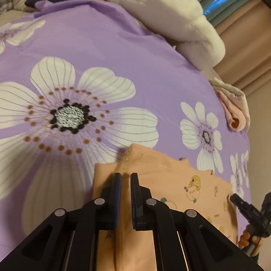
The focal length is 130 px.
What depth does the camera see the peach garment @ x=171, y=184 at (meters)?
The depth is 0.156 meters.
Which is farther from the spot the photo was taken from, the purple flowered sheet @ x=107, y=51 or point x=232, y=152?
Point x=232, y=152 sits farther back.
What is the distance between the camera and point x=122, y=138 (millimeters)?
Roughly 161 millimeters.
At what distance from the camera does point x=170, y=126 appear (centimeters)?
Point x=170, y=126 sits about 23.8 centimeters away.
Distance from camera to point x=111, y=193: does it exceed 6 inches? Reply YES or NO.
NO
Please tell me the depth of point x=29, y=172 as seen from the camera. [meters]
The camera is 0.082 meters from point x=29, y=172.
